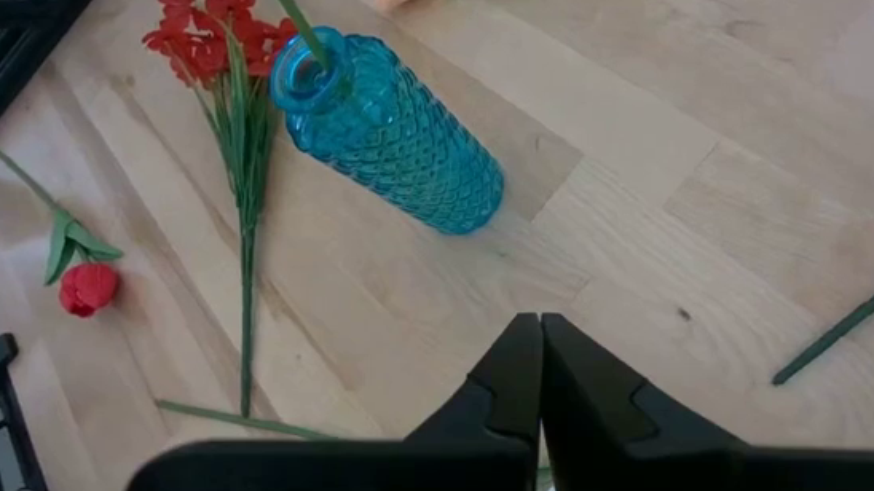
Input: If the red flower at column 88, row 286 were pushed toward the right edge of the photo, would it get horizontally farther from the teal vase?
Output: no
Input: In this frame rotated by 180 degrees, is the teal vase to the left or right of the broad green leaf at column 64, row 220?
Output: left
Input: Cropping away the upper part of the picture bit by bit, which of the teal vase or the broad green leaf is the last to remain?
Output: the broad green leaf
